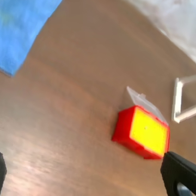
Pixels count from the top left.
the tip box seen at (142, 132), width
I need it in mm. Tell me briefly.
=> The real-world width of the tip box seen at (142, 132) is close to 98mm.
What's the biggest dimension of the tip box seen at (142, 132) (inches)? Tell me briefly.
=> Lengthwise, the tip box seen at (142, 132) comes in at around 5.5in.
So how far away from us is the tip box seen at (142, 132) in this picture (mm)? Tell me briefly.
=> The camera sees the tip box seen at (142, 132) at a depth of 393mm.
